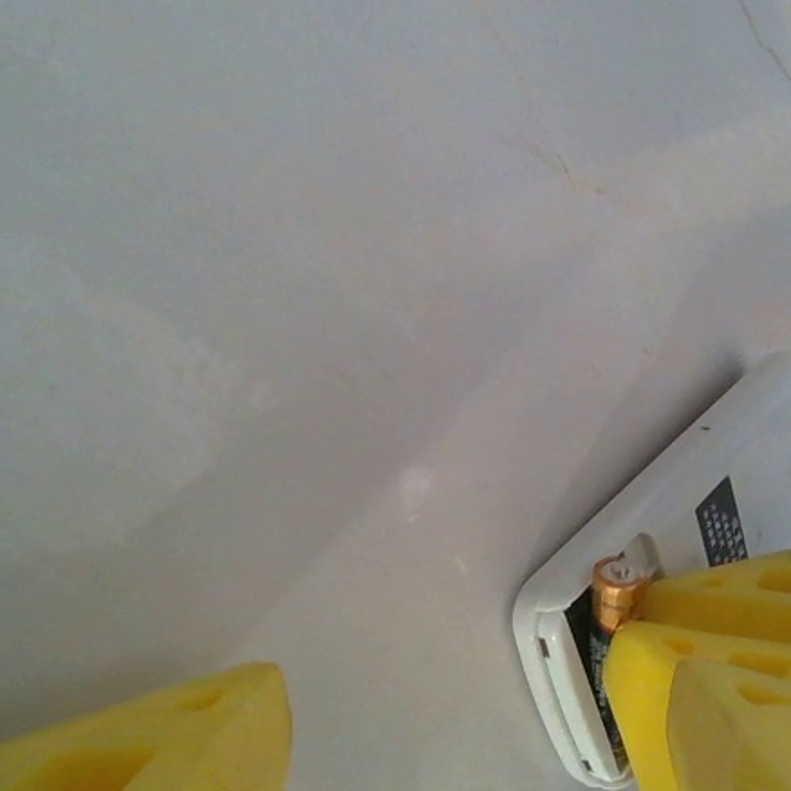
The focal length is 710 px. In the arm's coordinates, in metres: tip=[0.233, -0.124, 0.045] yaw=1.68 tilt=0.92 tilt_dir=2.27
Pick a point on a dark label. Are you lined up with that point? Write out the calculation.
Dark label: at (721, 528)
Spot straight below the gripper: (329, 649)
Offset right in the image ~ 0.101 m
Offset up in the image ~ 0.011 m
Image right, in the arm's axes = (cos(yaw), sin(yaw)) = (cos(1.68), sin(1.68)) = (-0.109, 0.994)
Image up, in the arm's axes = (-sin(yaw), cos(yaw)) = (-0.994, -0.109)
Move = offset right * image right + offset up * image up = 0.101 * (-0.109, 0.994) + 0.011 * (-0.994, -0.109) = (-0.022, 0.099) m
New position = tip + move = (0.233, -0.124) + (-0.022, 0.099) = (0.211, -0.025) m
Length of the move = sqrt((-0.022)**2 + 0.099**2) = 0.101 m
Lined up (within 0.02 m)? 0.101 >= 0.02, so no
